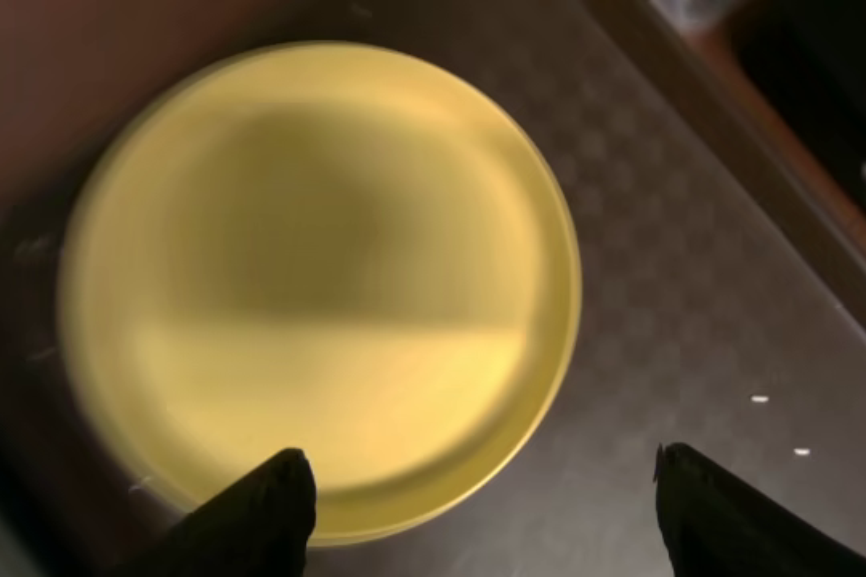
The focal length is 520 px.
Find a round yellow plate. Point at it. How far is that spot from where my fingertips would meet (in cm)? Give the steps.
Where the fingertips would meet: pixel (472, 473), depth: about 9.5 cm
Round yellow plate: pixel (319, 303), depth: about 20.9 cm
Forward = object depth - fingertip depth = 20.9 - 9.5 = 11.4 cm
Right of the fingertips: about -6.2 cm
Down from the fingertips: about -2.8 cm
Straight-line distance = sqrt(forward^2 + right^2 + down^2) = sqrt(11.4^2 + (-6.2)^2 + (-2.8)^2) = 13.3 cm
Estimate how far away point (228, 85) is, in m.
0.20
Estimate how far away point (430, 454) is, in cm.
20.3
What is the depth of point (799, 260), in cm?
22.6
